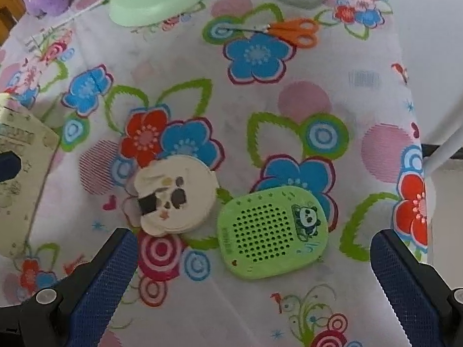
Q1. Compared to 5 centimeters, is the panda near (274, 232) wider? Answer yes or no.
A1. Yes.

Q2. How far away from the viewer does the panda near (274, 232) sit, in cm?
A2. Measured from the camera, the panda near (274, 232) is 24.4 centimeters away.

